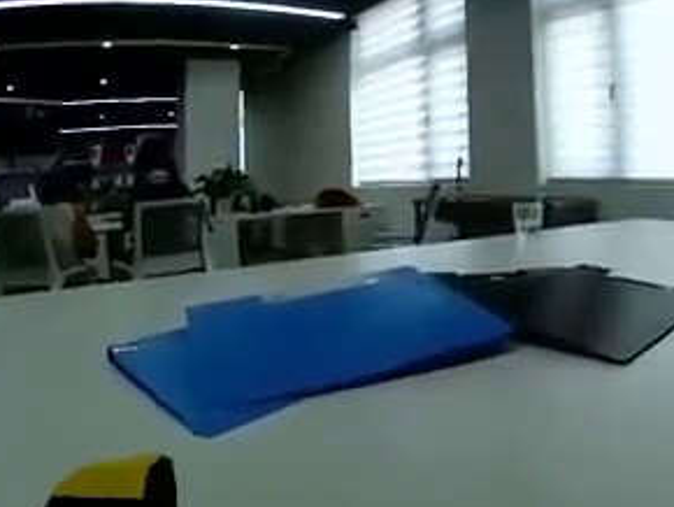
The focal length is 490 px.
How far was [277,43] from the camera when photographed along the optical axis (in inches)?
260.19

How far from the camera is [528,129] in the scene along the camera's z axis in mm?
3238

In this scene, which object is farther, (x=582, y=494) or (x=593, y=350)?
(x=593, y=350)

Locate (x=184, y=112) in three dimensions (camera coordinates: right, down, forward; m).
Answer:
(-2.310, -1.991, 6.794)

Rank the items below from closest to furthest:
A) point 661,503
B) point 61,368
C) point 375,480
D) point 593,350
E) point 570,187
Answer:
point 661,503 → point 375,480 → point 593,350 → point 61,368 → point 570,187

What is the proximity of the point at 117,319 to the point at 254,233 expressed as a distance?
11.163 ft

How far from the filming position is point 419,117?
14.805ft

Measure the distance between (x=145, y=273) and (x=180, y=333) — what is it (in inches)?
91.98

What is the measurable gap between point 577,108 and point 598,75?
0.273 metres

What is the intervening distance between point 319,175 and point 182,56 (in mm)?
2766

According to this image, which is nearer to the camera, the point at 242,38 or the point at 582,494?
the point at 582,494

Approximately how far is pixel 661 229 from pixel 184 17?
5841 mm

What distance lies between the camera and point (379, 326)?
1.784ft

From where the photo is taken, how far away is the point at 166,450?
345 mm

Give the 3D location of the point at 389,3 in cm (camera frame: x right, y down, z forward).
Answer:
(45.9, -269.0, 481.1)

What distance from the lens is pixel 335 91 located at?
613.7 cm

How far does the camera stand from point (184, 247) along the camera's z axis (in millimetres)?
2839

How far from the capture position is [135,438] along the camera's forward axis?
36.3 centimetres

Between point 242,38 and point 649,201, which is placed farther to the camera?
point 242,38

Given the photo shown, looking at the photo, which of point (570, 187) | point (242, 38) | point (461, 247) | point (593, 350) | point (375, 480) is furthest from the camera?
point (242, 38)

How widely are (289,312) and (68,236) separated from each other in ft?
8.933

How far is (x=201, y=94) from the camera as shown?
6.855 m

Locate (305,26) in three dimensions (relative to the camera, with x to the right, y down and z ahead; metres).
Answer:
(-0.550, -3.075, 6.268)
